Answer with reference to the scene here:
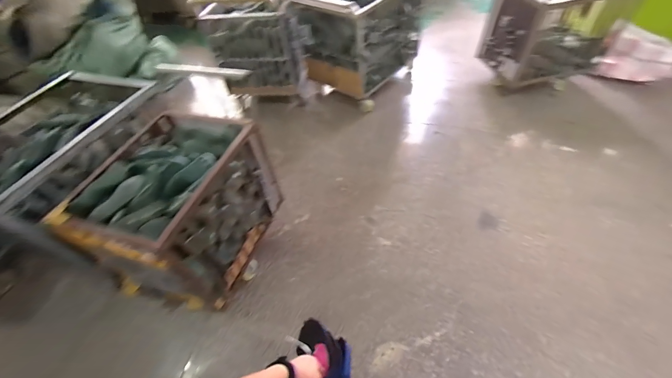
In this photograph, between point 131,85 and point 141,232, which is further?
point 131,85

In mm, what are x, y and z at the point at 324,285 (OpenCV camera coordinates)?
(-60, 487, 1462)

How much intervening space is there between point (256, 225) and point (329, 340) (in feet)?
2.87

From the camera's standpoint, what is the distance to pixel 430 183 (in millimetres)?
1843

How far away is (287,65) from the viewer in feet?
7.04

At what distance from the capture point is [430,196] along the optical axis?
1776 millimetres

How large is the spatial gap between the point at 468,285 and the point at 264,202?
1.08 meters

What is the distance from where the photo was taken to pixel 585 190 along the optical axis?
1.69m

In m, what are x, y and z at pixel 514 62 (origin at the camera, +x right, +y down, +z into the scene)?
(1.294, -0.918, 2.115)

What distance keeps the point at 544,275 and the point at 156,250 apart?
1.66 m

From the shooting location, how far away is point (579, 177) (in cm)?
179.8

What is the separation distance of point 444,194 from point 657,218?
1.03 metres

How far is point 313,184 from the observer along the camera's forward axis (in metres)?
1.89

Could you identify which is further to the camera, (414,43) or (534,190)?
(414,43)

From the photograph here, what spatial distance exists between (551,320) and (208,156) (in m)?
1.61

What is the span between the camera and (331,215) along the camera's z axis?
1739 mm

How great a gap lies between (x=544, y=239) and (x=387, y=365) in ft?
3.41

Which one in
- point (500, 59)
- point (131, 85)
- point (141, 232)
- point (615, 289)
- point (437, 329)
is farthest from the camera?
point (131, 85)

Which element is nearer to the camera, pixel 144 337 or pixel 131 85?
pixel 144 337

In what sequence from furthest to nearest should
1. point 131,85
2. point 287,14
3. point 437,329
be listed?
point 131,85 → point 287,14 → point 437,329

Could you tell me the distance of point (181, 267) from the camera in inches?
40.02

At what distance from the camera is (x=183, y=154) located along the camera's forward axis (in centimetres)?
128.7

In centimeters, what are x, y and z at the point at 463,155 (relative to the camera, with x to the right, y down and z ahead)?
(85.2, -22.1, 194.9)
